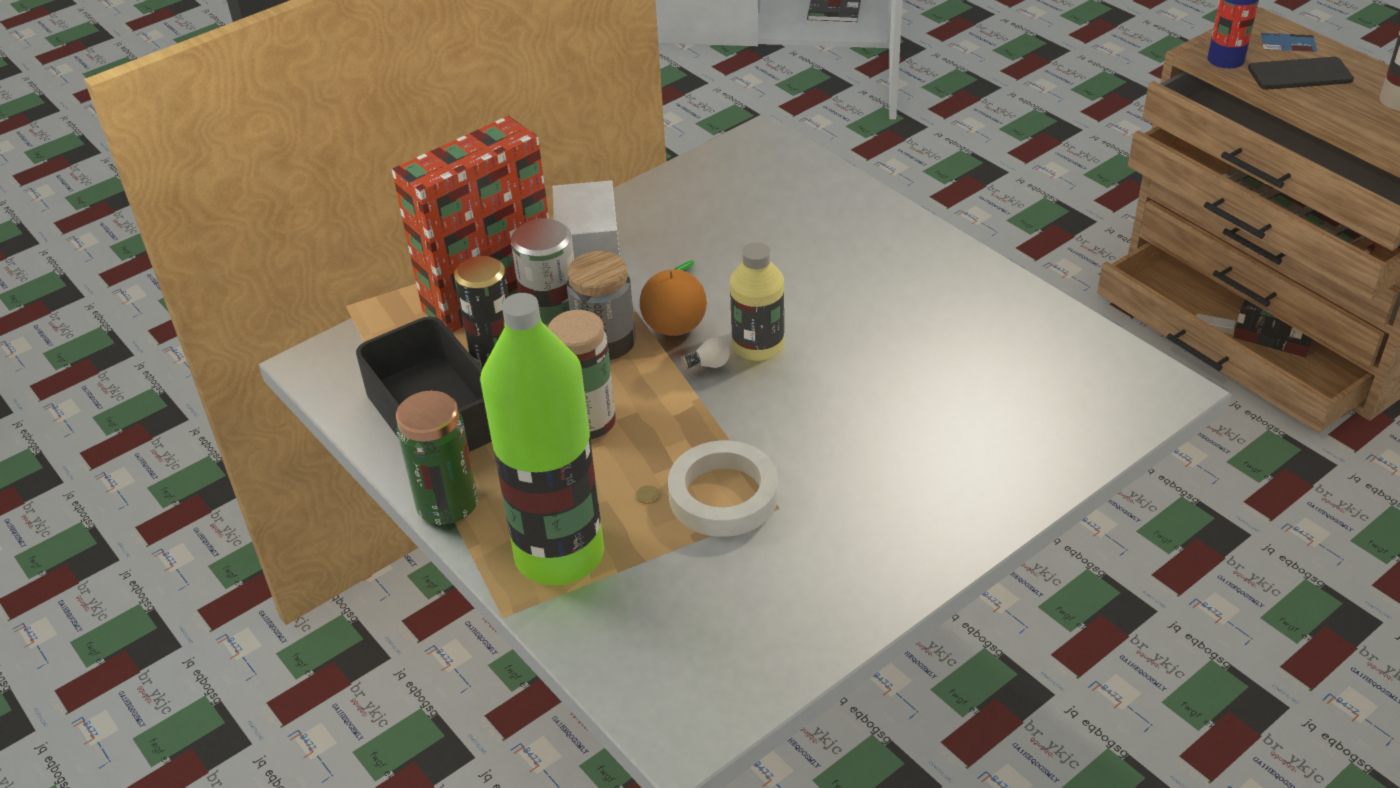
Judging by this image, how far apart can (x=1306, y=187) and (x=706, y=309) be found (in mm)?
1132

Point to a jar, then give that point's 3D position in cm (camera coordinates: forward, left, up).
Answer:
(436,457), at (144.1, 25.0, -6.0)

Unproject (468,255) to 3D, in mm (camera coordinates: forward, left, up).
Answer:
(1682, 256, 153)

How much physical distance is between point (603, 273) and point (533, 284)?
0.294 feet

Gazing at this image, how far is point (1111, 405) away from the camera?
1.597 meters

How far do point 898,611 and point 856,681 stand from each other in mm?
80

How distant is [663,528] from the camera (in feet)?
4.908

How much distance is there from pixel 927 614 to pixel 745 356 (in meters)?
0.398

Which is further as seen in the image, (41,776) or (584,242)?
(41,776)

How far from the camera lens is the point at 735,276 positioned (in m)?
1.624

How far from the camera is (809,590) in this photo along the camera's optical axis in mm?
1431

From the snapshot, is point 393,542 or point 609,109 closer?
point 609,109

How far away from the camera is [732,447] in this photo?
1541 millimetres

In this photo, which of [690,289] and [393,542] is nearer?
[690,289]

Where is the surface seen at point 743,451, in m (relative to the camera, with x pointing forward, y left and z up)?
(1.536, -0.044, -0.058)

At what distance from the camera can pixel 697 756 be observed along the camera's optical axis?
1.302m

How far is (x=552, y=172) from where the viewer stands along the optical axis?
2.187m

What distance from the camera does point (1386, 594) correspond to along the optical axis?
7.454 feet
